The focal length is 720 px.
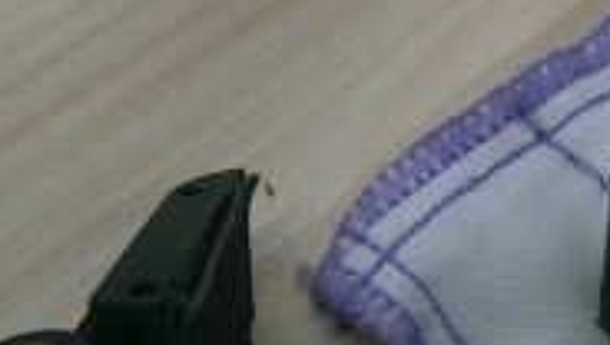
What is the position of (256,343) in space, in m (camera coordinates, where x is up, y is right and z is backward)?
(-0.026, -0.007, -0.109)

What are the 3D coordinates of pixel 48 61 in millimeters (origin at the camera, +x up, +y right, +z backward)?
(19, -44, -129)

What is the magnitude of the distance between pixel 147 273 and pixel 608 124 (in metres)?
0.084

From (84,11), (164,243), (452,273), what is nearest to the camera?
(164,243)

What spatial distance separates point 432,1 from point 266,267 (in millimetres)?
57

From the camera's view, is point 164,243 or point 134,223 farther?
point 134,223

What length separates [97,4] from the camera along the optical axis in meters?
0.133

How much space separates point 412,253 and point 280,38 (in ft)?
0.148

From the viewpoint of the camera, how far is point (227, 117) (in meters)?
0.123

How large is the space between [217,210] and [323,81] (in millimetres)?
47

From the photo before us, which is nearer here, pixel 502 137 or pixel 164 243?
pixel 164 243

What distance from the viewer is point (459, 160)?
118 millimetres

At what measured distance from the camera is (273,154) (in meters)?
0.120

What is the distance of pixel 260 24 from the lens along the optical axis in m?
0.130

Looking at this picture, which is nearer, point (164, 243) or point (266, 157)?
point (164, 243)

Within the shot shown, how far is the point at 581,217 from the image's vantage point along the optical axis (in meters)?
0.113

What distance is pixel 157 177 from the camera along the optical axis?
0.120 meters

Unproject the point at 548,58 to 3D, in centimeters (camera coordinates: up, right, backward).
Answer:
(2.0, 4.3, -12.4)

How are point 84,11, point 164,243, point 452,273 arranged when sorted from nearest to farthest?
1. point 164,243
2. point 452,273
3. point 84,11

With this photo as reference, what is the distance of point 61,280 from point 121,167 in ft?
0.065

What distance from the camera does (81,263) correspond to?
0.377 feet

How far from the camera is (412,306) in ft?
0.357

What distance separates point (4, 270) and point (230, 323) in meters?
0.050
